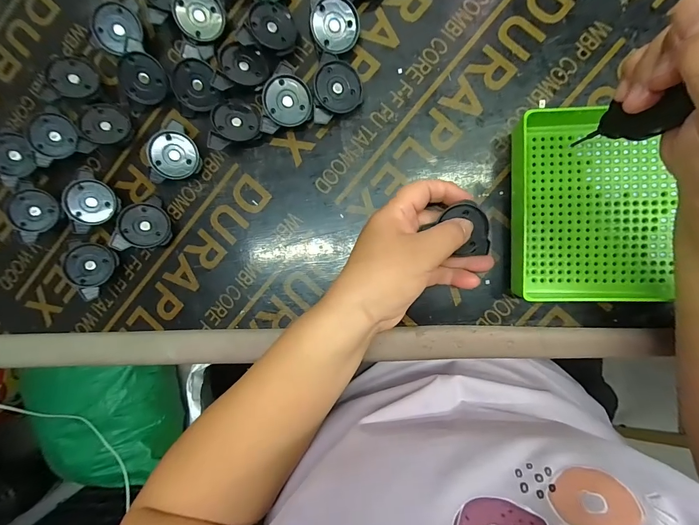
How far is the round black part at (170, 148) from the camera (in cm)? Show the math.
Opposite edges: (173, 120), (173, 180)
Real span ≈ 5.7 cm
Span in the image = 180 - 120 = 60 px
Focal length ≈ 340 px
Depth = focal length * real span / span in the image = 340 * 5.7 / 60 = 32.3 cm
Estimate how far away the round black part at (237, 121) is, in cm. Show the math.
Opposite edges: (211, 123), (260, 123)
Real span ≈ 4.4 cm
Span in the image = 260 - 211 = 49 px
Depth = focal length * real span / span in the image = 340 * 4.4 / 49 = 30.5 cm
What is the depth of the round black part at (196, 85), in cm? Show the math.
Opposite edges: (196, 59), (196, 112)
Real span ≈ 4.9 cm
Span in the image = 112 - 59 = 53 px
Depth = focal length * real span / span in the image = 340 * 4.9 / 53 = 31.4 cm
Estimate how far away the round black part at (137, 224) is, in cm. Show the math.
Opposite edges: (112, 234), (172, 234)
Real span ≈ 5.8 cm
Span in the image = 172 - 112 = 60 px
Depth = focal length * real span / span in the image = 340 * 5.8 / 60 = 32.9 cm
